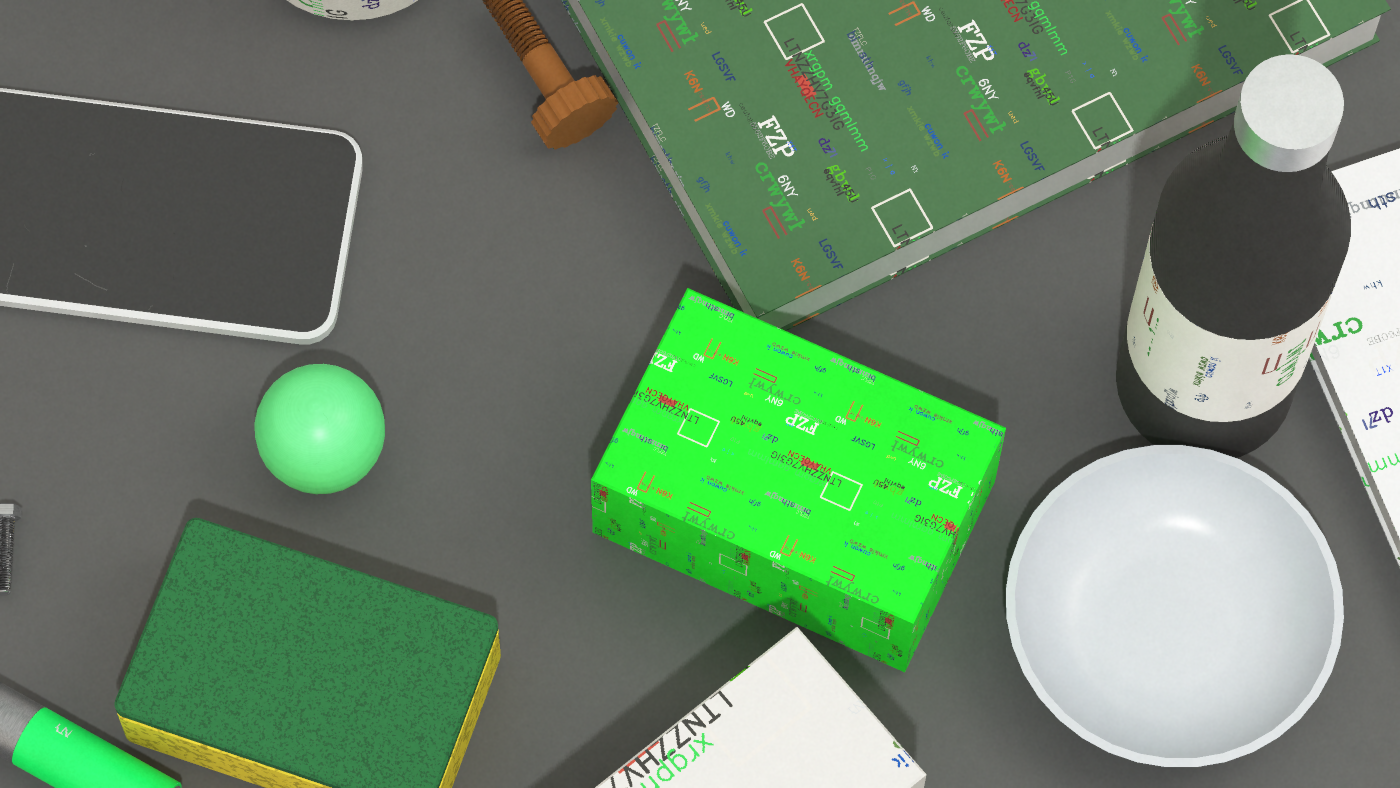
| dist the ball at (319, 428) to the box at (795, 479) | 0.16m |
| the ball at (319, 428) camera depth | 1.55m |
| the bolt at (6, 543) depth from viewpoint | 1.58m |
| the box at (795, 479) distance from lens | 1.53m |
